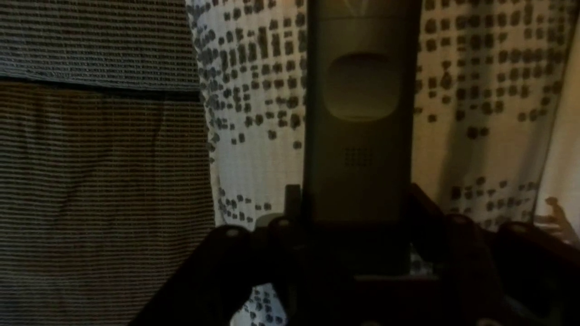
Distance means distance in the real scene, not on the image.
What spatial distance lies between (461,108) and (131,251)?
0.34 m

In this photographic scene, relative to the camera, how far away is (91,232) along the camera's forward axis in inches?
13.55

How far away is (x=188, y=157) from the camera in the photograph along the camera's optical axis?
34.4cm

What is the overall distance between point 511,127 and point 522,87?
0.02m

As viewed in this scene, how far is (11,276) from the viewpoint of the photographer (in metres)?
0.34

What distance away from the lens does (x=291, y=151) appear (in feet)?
0.56

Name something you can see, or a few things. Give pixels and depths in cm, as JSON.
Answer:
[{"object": "remote", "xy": [360, 135], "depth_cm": 13.8}]

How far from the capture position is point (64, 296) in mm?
357

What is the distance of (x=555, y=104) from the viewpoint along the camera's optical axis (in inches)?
6.69

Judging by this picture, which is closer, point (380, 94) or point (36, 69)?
point (380, 94)

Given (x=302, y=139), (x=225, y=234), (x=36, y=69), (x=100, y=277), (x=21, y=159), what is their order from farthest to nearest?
(x=100, y=277), (x=21, y=159), (x=36, y=69), (x=302, y=139), (x=225, y=234)

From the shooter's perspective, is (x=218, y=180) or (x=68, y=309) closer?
(x=218, y=180)

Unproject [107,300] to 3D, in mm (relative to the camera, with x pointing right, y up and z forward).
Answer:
(-203, -148, 365)

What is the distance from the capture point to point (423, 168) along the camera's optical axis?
6.45 inches

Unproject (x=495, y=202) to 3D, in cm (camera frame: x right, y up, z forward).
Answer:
(10.7, -1.9, 17.6)

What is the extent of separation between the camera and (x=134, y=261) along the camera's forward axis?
1.179 feet

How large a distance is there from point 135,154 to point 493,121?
30.9 cm

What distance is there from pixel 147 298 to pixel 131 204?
0.364 ft
